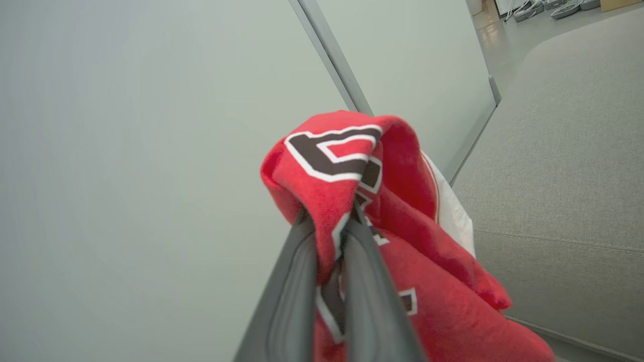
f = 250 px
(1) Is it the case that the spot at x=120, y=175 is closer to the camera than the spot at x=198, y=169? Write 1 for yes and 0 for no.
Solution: 1
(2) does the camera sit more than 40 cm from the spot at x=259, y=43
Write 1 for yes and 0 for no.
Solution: 1
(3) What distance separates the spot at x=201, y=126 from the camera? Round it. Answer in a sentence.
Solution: Measured from the camera, the spot at x=201, y=126 is 46 cm away.
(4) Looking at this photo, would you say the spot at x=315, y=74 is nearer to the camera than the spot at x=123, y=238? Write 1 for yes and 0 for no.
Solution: 0
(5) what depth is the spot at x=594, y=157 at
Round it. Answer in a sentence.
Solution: Seen from the camera, the spot at x=594, y=157 lies at a depth of 39 cm.
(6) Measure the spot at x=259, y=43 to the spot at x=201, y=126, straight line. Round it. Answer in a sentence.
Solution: The direct distance between the spot at x=259, y=43 and the spot at x=201, y=126 works out to 23 cm.
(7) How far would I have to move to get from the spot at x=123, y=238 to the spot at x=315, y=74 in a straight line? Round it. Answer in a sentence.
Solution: The straight-line distance between the spot at x=123, y=238 and the spot at x=315, y=74 is 53 cm.
